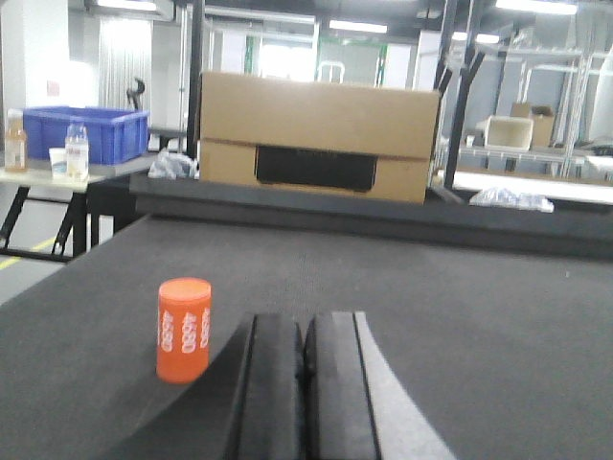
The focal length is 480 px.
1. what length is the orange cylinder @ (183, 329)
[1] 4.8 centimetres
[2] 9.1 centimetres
2
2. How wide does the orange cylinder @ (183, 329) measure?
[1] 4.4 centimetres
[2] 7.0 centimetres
1
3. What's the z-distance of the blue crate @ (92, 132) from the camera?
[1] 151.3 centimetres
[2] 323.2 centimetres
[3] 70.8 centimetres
1
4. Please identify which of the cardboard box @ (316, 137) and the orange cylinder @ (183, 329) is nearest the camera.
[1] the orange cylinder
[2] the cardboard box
1
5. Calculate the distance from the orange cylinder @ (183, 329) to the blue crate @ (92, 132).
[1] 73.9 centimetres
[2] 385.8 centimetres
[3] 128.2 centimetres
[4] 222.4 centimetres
3
